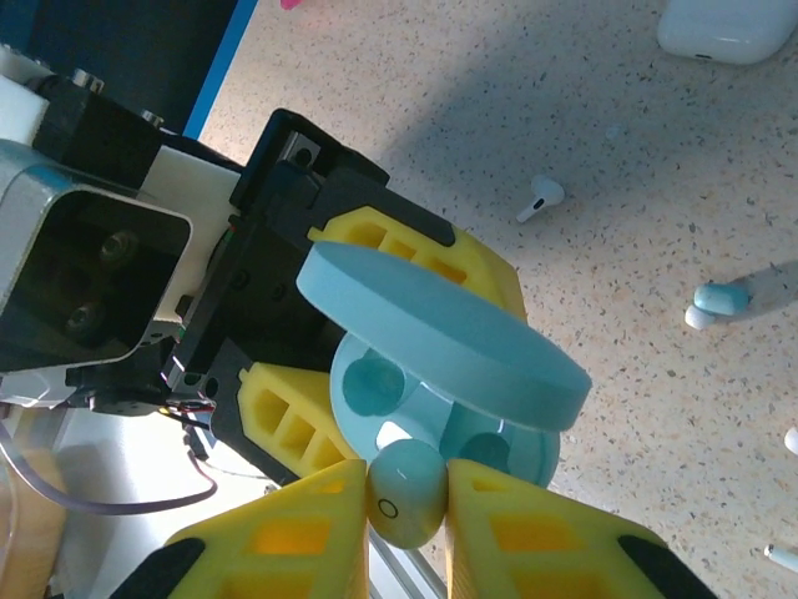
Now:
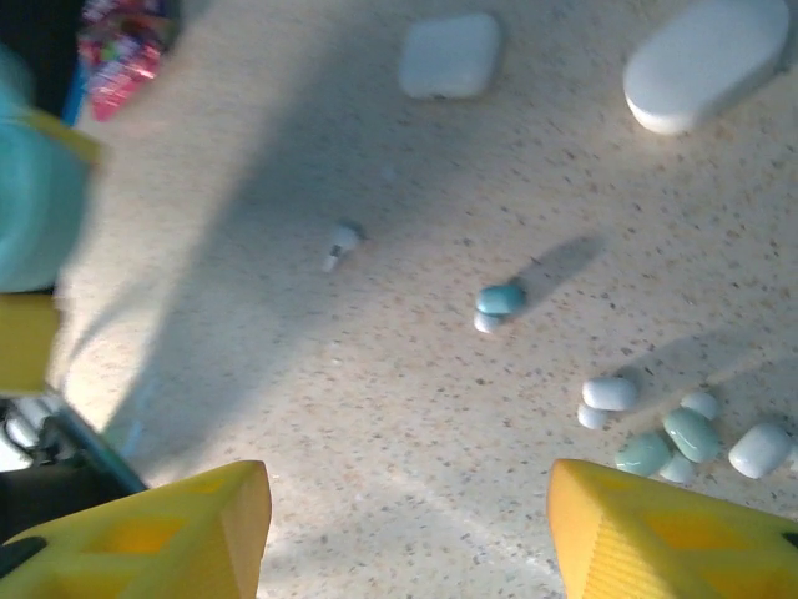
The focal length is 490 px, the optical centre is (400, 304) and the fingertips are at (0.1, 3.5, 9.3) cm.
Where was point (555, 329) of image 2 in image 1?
[778, 343]
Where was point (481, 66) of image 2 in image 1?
[770, 31]
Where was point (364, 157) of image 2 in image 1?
[587, 108]
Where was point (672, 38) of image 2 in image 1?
out of view
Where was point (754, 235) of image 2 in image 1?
out of view
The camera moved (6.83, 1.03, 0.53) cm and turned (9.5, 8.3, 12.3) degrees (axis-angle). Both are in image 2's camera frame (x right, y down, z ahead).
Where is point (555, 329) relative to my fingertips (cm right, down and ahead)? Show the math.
Match in image 1: (778, 343)
Lens distortion: small
Without the rotation = (778, 343) rotated by (-9.5, -8.3, -12.3) degrees = (688, 350)
Parallax in x = 688 − 555 = 133 px
Pixels from centre = 688 − 400 = 288 px
Depth = (focal length × move right − pixels from centre × move ahead) / parallax = (490 × 6.83 − 288 × 0.53) / 133 = (3346.7 − 152.64) / 133 = 3194.06 / 133 = 24.0 cm
Right of the camera = (x − centre x) × depth / focal length = (555 − 400) × 24.0 / 490 = 7.6 cm
Down from the camera = (y − centre y) × depth / focal length = (329 − 304) × 24.0 / 490 = 1.2 cm
Offset = (right, down, depth) − fingertips = (7.6, 1.2, 24.0) − (0.1, 3.5, 9.3) = (7.5, -2.3, 14.7) cm
Would closing now pinch that exact spot? no
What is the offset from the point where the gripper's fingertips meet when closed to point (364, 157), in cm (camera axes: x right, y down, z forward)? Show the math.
Match in image 1: (587, 108)
Lens distortion: small
Without the rotation = (587, 108) rotated by (-9.5, -8.3, -12.3) degrees = (469, 178)
Parallax in x = 469 − 364 = 105 px
Pixels from centre = 469 − 400 = 69 px
Depth = (focal length × move right − pixels from centre × move ahead) / parallax = (490 × 6.83 − 69 × 0.53) / 105 = (3346.7 − 36.57) / 105 = 3310.13 / 105 = 31.5 cm
Right of the camera = (x − centre x) × depth / focal length = (364 − 400) × 31.5 / 490 = -2.3 cm
Down from the camera = (y − centre y) × depth / focal length = (157 − 304) × 31.5 / 490 = -9.4 cm
Offset = (right, down, depth) − fingertips = (-2.3, -9.4, 31.5) − (0.1, 3.5, 9.3) = (-2.4, -12.9, 22.2) cm
Would closing now pinch that exact spot? no
